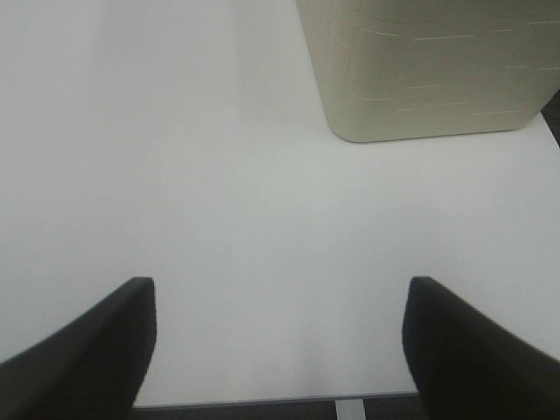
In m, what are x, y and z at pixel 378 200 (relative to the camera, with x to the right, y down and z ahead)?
(0.087, 0.005, 0.386)

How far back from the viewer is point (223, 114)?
0.431m

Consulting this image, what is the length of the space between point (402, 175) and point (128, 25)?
0.341m

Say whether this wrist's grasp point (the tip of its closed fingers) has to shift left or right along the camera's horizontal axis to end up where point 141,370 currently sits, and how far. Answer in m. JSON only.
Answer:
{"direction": "left", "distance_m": 0.034}

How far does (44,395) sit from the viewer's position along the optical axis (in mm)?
65

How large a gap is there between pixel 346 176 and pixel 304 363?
16.7cm

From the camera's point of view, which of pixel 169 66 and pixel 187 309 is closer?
pixel 187 309

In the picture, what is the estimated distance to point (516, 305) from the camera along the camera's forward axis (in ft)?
1.117

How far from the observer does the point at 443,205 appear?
1.267 ft

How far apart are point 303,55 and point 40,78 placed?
270 millimetres

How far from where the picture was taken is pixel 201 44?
481 mm

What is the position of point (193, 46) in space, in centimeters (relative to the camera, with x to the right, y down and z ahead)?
(-9.4, -16.1, 47.9)

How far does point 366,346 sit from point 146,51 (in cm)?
36.8

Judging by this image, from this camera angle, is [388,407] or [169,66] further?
[169,66]

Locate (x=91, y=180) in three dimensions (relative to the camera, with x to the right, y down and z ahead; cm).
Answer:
(-16.4, -1.3, 38.3)

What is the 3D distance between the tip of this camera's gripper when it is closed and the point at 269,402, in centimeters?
21.0

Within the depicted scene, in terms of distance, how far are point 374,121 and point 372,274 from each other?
0.139m

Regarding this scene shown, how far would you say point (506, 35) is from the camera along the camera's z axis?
320 mm

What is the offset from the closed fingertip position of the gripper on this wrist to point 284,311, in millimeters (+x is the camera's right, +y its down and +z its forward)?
(3, 57, 210)

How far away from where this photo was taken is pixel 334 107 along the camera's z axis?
1.300ft

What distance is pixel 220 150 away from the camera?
16.05 inches

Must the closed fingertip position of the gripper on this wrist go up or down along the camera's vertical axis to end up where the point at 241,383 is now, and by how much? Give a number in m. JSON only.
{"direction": "down", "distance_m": 0.099}

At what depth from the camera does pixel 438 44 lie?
1.062 ft

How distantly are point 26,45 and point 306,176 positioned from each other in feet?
1.091
